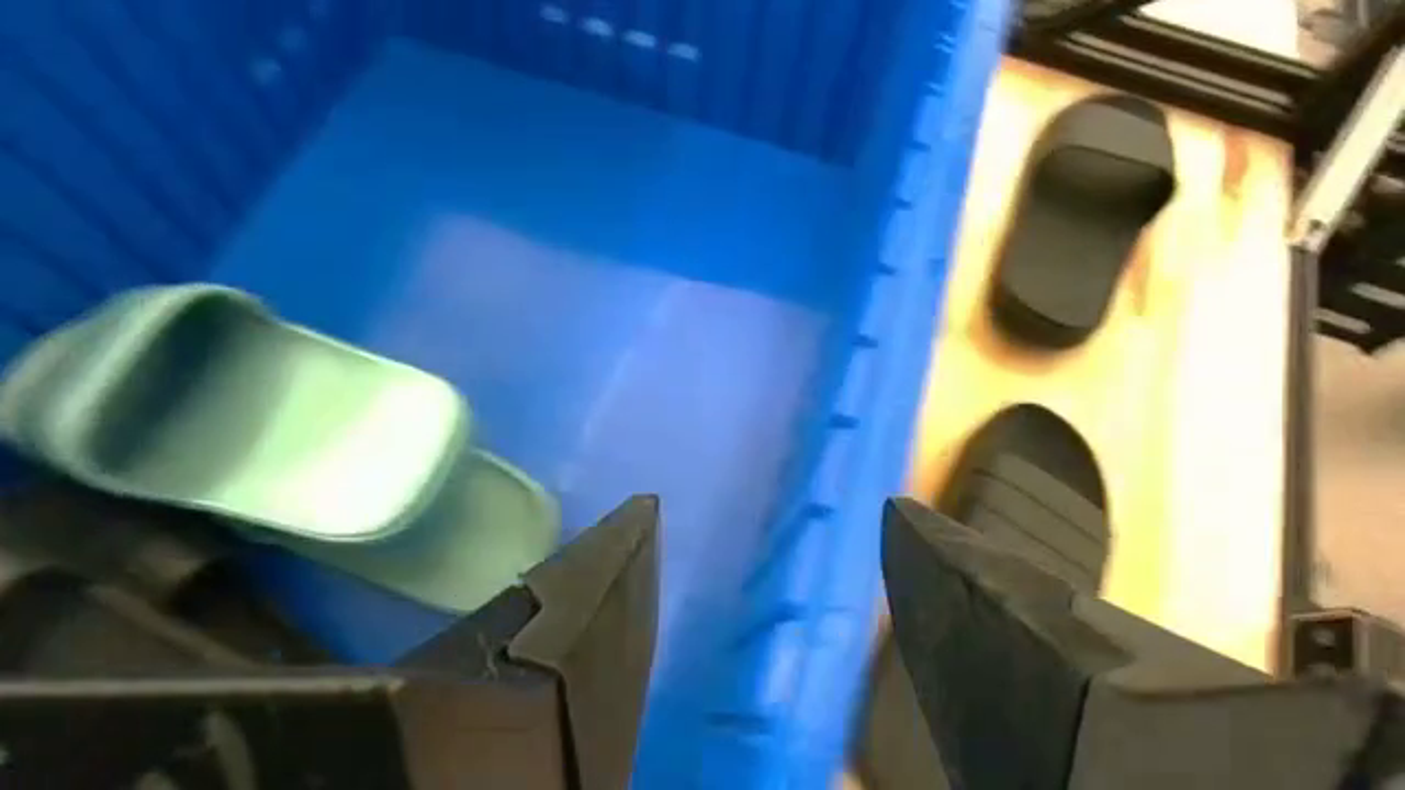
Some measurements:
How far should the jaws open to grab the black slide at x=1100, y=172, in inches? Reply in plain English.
Maybe 3.4 in.
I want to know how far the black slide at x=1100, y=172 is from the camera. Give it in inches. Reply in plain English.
I'd estimate 18.7 in.
